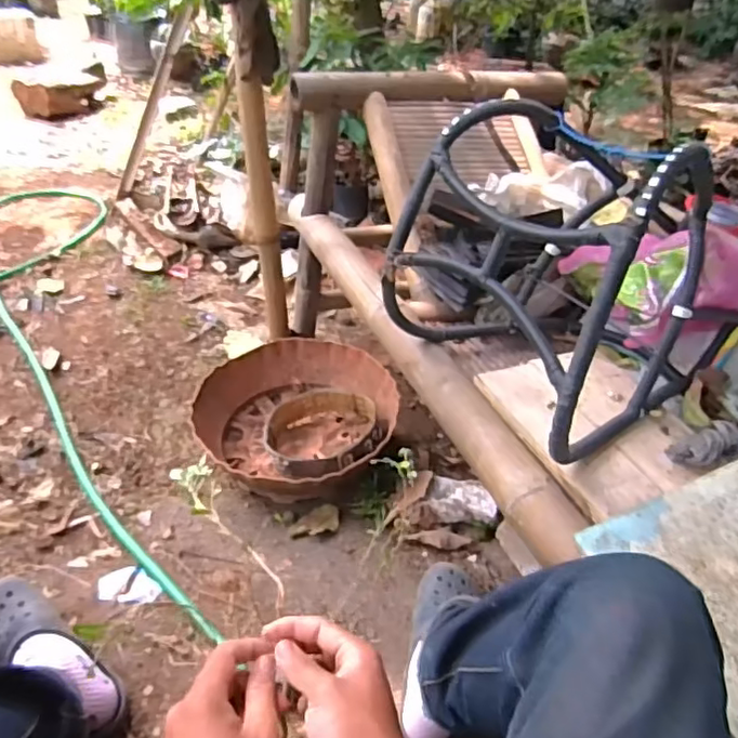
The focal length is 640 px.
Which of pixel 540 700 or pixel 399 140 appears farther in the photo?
pixel 399 140

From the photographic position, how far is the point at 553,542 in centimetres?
70.8

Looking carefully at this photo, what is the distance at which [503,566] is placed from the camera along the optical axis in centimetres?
108.4

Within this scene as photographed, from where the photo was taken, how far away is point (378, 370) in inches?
50.70

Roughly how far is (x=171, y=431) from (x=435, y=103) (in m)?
0.87

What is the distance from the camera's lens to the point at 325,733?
434 millimetres

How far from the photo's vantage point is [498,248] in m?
0.72

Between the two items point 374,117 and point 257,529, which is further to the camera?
point 374,117

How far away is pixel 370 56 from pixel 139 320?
4.016 feet

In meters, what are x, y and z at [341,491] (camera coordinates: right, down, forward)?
(-0.050, 0.222, 1.158)

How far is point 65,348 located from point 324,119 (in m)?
0.86

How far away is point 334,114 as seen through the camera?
1.26 metres

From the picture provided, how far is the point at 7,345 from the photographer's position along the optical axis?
1.57 metres

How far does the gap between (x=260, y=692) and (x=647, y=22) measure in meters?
2.71

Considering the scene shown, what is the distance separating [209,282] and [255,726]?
1.50 meters

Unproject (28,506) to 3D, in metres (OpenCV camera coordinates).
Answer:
(-0.605, 0.245, 1.141)

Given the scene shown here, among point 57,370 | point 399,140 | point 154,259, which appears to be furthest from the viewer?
point 154,259

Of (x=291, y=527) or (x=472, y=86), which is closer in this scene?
(x=291, y=527)

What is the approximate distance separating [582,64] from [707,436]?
2079mm

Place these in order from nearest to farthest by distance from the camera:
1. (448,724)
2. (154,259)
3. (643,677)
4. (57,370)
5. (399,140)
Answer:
1. (643,677)
2. (448,724)
3. (399,140)
4. (57,370)
5. (154,259)

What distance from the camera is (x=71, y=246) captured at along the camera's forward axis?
2.06 metres

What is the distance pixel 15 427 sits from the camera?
133.0cm

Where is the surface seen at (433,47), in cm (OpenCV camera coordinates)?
(22.2, -111.1, 221.7)
